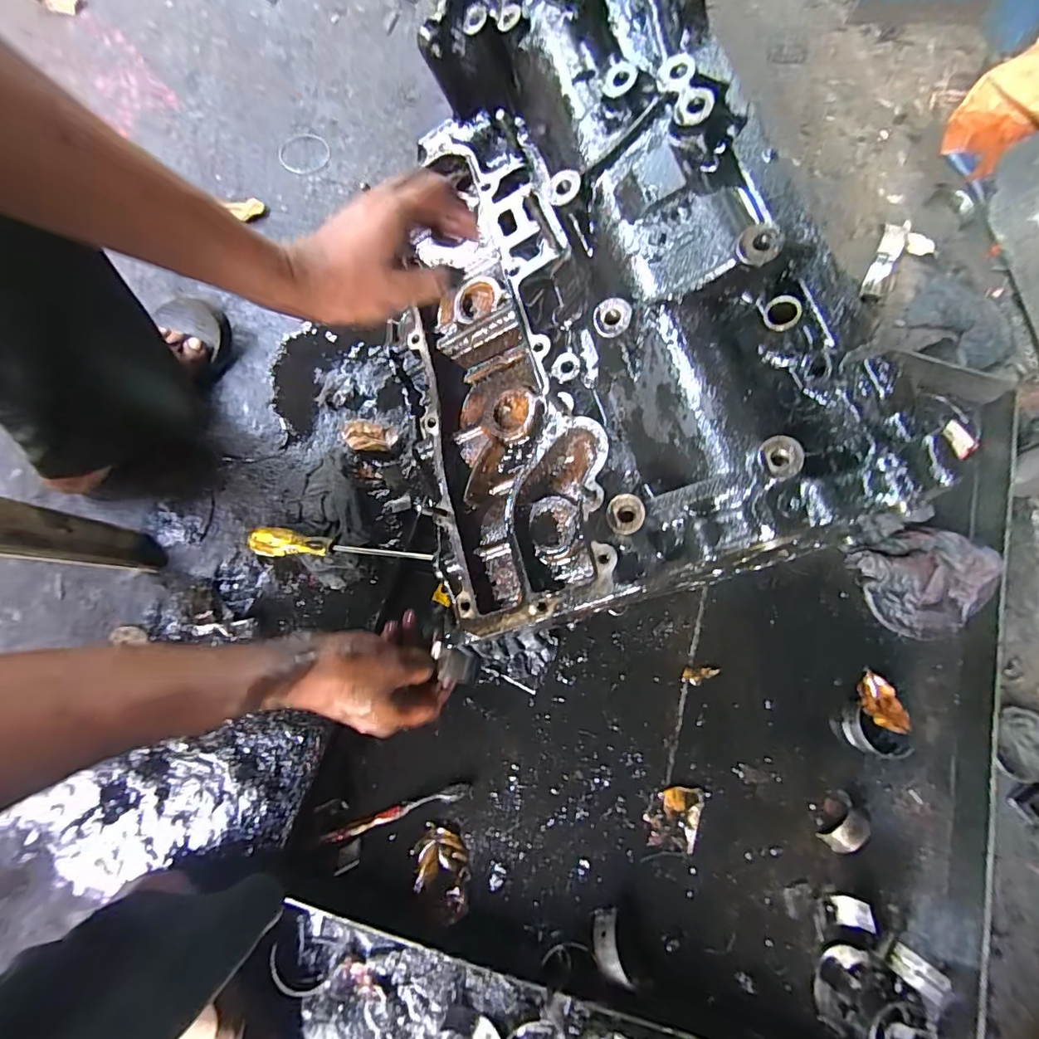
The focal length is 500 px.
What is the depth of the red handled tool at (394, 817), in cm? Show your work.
Edges: (320, 842), (470, 787)
True span across the view ~ 16.6 cm
Apparent span = sqrt((470 - 320)**2 + (842 - 787)**2) = 160 px
Depth = focal length * true span / apparent span = 500 * 16.6 / 160 = 51.9 cm
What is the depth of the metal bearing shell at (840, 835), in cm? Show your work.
Edges: (828, 847), (868, 821)
True span across the view ~ 5.2 cm
Apparent span = sqrt((868 - 828)**2 + (847 - 821)**2) = 48 px
Depth = focal length * true span / apparent span = 500 * 5.2 / 48 = 54.2 cm
